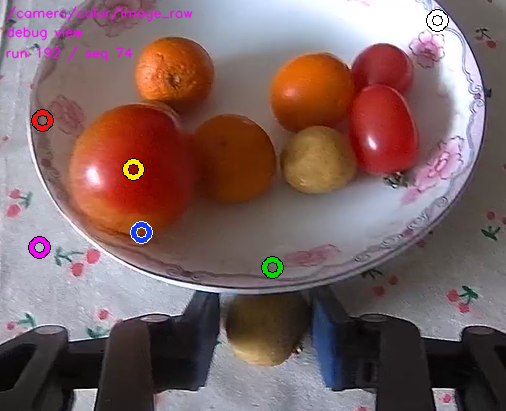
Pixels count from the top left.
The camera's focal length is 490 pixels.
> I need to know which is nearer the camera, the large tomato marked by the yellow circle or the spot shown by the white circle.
The large tomato marked by the yellow circle.
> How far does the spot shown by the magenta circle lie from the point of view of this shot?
About 7.3 inches.
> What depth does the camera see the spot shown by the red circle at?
About 7.0 inches.
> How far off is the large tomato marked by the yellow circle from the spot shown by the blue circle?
About 0.8 inches.
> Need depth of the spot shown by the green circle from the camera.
About 6.1 inches.
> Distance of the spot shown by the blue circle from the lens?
About 6.0 inches.
